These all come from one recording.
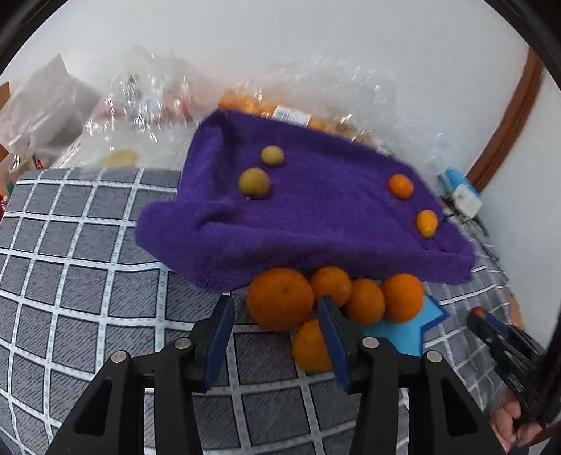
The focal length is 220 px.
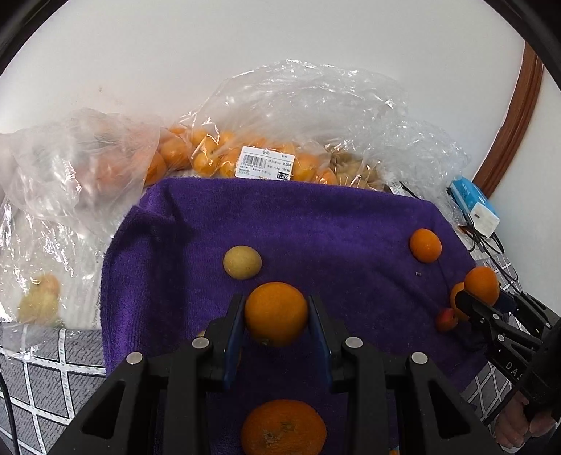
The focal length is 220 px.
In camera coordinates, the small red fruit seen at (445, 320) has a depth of 15 centimeters.
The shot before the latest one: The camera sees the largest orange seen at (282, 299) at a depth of 12 centimeters.
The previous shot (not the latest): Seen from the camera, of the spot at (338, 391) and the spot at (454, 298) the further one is the spot at (454, 298).
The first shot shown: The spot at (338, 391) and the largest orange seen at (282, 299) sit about 7 centimeters from each other.
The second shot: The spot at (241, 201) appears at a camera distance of 18 centimeters.
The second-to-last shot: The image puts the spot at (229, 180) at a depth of 20 centimeters.
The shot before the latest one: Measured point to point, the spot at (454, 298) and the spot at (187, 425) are 30 centimeters apart.
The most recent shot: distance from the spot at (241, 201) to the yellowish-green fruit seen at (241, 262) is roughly 6 centimeters
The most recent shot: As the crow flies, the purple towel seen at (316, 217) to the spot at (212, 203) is 10 centimeters.
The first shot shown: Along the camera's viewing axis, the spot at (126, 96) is 19 centimeters out.
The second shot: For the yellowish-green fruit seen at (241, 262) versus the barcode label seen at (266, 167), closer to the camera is the yellowish-green fruit.
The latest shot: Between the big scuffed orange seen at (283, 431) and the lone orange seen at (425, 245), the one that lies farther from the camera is the lone orange.
